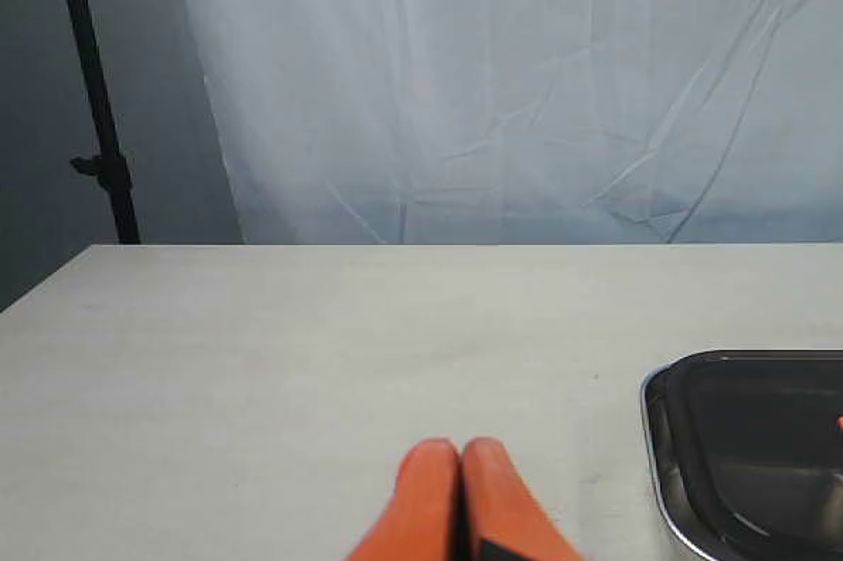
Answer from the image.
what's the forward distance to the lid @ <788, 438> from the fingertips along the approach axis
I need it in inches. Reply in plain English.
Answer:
6.9 inches in the pointing direction.
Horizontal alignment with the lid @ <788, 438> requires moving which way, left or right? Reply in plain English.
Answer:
Going by the photo, right.
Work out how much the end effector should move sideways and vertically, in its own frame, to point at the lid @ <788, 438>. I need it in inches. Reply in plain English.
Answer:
Move the gripper 5.9 inches right and 3.7 inches down.
